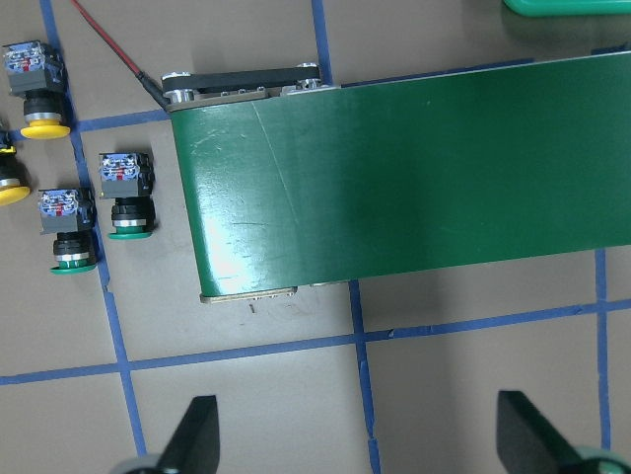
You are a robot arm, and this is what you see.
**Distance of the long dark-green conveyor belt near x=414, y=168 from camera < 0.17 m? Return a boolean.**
False

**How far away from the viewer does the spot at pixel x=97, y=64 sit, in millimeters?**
416 mm

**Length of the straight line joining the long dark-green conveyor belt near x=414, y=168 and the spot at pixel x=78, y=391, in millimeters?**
401 mm

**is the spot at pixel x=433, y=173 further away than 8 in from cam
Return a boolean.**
True

